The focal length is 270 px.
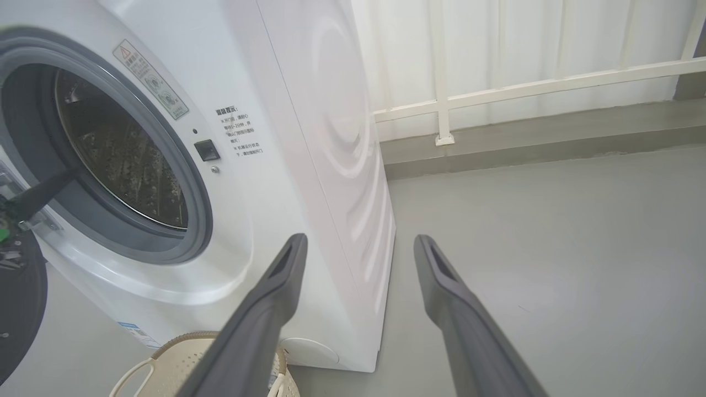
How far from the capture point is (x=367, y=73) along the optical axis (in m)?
1.067

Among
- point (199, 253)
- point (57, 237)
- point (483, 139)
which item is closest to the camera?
point (199, 253)

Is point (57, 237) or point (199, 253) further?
point (57, 237)

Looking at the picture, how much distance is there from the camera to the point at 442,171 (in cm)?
109.3

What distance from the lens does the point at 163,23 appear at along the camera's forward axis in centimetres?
21.2

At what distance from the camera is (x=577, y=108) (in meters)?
1.079

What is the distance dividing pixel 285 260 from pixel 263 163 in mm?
204

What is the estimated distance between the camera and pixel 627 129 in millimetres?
896

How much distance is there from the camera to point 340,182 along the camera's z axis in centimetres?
40.6

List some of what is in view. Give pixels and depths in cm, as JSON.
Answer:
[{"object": "white railing", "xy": [524, 85], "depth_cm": 99.9}, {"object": "low grey kerb", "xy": [551, 138], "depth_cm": 97.3}]

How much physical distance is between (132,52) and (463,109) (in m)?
1.167

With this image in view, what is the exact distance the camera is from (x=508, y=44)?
95.3 centimetres

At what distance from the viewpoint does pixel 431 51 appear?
99.4cm

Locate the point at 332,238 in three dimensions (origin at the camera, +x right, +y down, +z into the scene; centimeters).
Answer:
(-2.7, 2.5, 36.5)

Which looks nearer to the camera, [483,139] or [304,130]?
[304,130]

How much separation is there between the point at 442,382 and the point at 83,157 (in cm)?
76.1

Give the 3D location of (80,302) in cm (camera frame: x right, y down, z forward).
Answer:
(-98.1, 30.0, 93.7)

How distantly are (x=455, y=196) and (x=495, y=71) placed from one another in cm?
50.8
